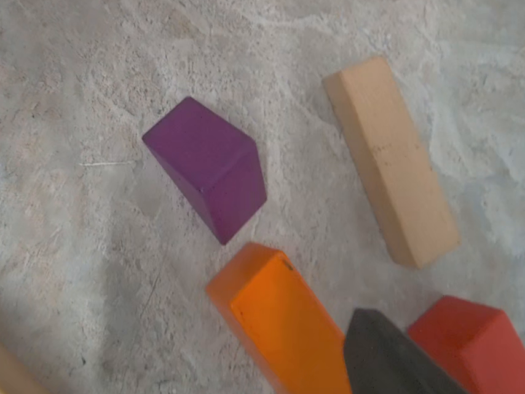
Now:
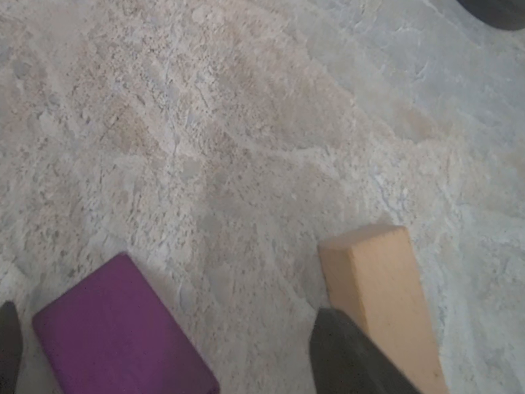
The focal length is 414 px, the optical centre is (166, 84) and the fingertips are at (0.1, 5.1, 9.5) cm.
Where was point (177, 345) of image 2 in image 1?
[228, 130]
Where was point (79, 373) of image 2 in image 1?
[174, 151]
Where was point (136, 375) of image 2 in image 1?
[206, 146]
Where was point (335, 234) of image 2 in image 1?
[334, 71]
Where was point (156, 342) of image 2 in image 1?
[215, 131]
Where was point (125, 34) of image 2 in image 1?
out of view
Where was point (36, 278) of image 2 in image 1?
[139, 116]
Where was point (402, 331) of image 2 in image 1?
[386, 120]
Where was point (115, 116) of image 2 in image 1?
[167, 16]
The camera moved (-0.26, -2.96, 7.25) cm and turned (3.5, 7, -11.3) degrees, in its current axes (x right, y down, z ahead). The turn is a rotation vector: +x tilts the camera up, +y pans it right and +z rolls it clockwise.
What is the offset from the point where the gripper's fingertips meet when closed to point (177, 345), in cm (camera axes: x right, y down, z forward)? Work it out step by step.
Same point in image 1: (228, 130)
Lens distortion: small
Corrected for the turn = (228, 130) rotated by (-3.5, -7, 11.3) degrees = (165, 161)
Disparity in y = 161 - 345 = -184 px
Pixels from centre = 161 - 84 = 77 px
Depth = (focal length × move down - pixels from centre × move ahead) / disparity = (414 × (-2.96) - 77 × 7.25) / (-184) = (-1225.44 - 558.25) / (-184) = -1783.69 / (-184) = 9.7 cm
Right of the camera ≈ 0.3 cm
Down from the camera ≈ 5.7 cm
Offset = (right, down, depth) - fingertips = (0.3, 5.7, 9.7) - (0.1, 5.1, 9.5) = (0.2, 0.6, 0.2) cm
Between the fingers? yes
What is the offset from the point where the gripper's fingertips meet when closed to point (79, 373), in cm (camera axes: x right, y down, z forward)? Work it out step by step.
Same point in image 1: (174, 151)
Lens distortion: small
Corrected for the turn = (174, 151) rotated by (-3.5, -7, 11.3) degrees = (107, 173)
Disparity in y = 173 - 373 = -200 px
Pixels from centre = 173 - 84 = 89 px
Depth = (focal length × move down - pixels from centre × move ahead) / disparity = (414 × (-2.96) - 89 × 7.25) / (-200) = (-1225.44 - 645.25) / (-200) = -1870.69 / (-200) = 9.4 cm
Right of the camera ≈ -2.0 cm
Down from the camera ≈ 6.1 cm
Offset = (right, down, depth) - fingertips = (-2.0, 6.1, 9.4) - (0.1, 5.1, 9.5) = (-2.1, 1.0, -0.1) cm
Between the fingers? maybe
